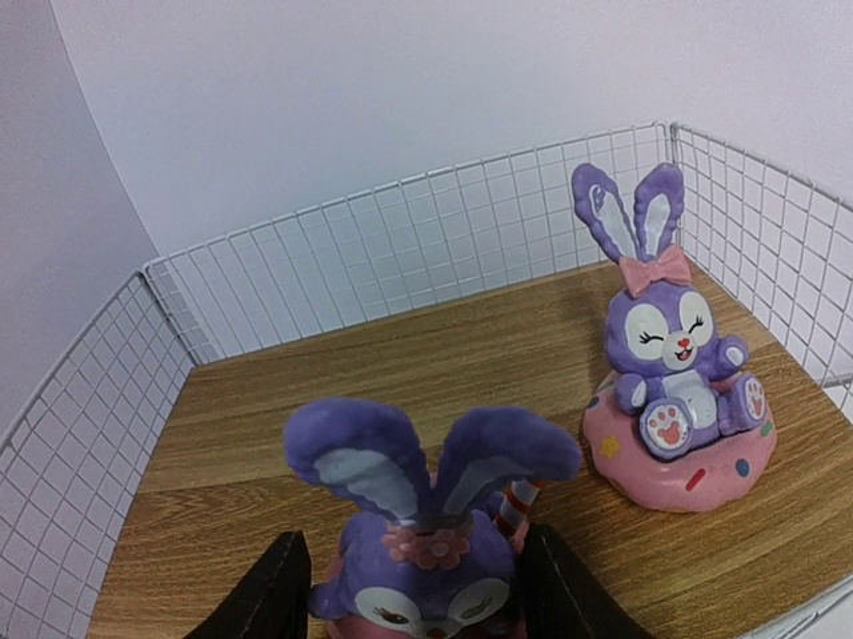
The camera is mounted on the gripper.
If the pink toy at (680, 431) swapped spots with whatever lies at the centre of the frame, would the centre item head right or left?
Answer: right
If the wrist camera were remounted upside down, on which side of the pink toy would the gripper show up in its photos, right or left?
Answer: right
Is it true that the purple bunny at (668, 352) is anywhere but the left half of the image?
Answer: yes
